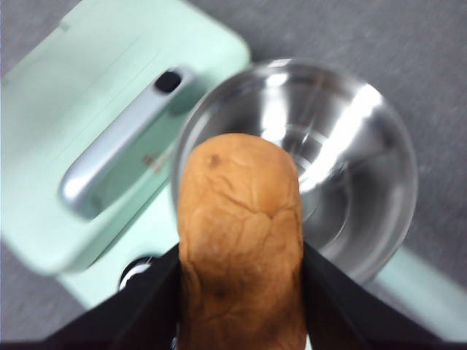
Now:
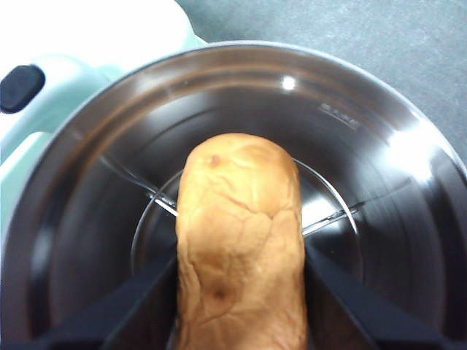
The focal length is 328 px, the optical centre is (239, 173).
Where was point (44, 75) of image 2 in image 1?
[180, 78]
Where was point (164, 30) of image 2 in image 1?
[234, 59]
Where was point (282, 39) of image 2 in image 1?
hidden
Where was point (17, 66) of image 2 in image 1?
[168, 73]
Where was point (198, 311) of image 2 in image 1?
moved
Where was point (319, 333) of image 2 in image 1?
on the gripper
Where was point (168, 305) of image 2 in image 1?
on the gripper
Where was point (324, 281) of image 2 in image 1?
on the gripper
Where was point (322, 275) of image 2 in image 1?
on the gripper
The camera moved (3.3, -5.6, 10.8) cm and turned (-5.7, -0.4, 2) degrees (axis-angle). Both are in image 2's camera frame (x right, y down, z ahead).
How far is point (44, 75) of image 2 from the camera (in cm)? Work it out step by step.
In image 1: (180, 78)
Lens distortion: small
With the camera's turn undone = (180, 78) rotated by (5.7, 0.4, -2) degrees = (176, 44)
Disparity in x = 176 - 44 = 132 px
Pixels from centre = 176 - 239 = -63 px
Depth = (focal length * move right - pixels from centre * move ahead) / disparity = (328 * 3.3 - (-63) * 10.8) / 132 = (1082.4 - (-680.4)) / 132 = 1762.8 / 132 = 13.4 cm
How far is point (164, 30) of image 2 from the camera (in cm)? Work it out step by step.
In image 1: (234, 59)
Lens distortion: small
With the camera's turn undone = (234, 59) rotated by (5.7, 0.4, -2) degrees = (231, 21)
Disparity in x = 231 - 164 = 67 px
Pixels from centre = 231 - 239 = -8 px
Depth = (focal length * move right - pixels from centre * move ahead) / disparity = (328 * 3.3 - (-8) * 10.8) / 67 = (1082.4 - (-86.4)) / 67 = 1168.8 / 67 = 17.4 cm
